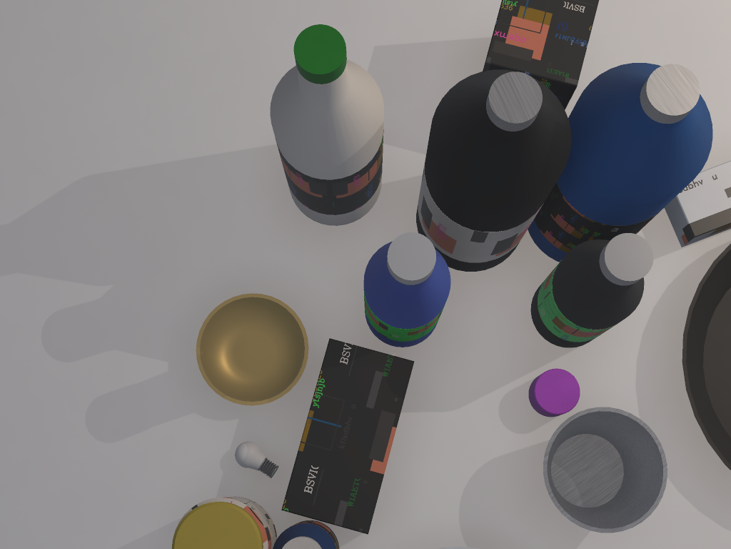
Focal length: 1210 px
In the actual world, the box at pixel (348, 436) is how far from the bulb at pixel (254, 459)?
Options: 43 mm | 94 mm
Answer: 94 mm
Estimate the distance that separates the cylinder at pixel (554, 392) and the bowl at pixel (252, 349).
Options: 577 mm | 371 mm | 239 mm
Answer: 239 mm
distance from pixel (240, 374) to pixel (537, 398)?
Options: 331 mm | 233 mm
Answer: 233 mm
